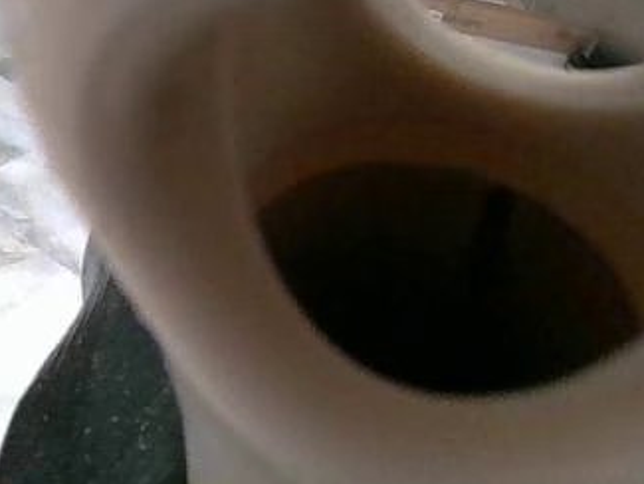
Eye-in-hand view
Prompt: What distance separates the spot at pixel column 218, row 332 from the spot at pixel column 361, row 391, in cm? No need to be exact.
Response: Looks like 1 cm.

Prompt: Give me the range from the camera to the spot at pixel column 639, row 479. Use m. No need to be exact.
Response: I'd say 0.05 m.

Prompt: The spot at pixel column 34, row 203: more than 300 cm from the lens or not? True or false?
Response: False

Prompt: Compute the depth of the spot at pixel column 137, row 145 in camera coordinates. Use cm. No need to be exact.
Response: Depth: 5 cm.

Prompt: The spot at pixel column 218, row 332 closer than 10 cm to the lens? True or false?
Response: True

